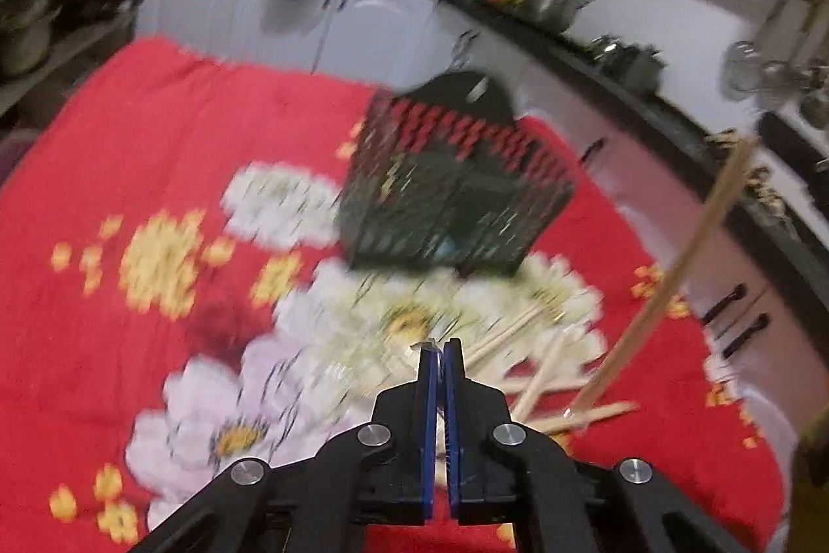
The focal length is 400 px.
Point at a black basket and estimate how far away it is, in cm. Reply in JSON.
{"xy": [450, 183], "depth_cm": 28.6}
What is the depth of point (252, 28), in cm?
132.4
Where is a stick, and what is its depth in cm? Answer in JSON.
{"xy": [729, 183], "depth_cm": 15.5}
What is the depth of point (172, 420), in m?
0.174
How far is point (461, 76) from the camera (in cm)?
29.8
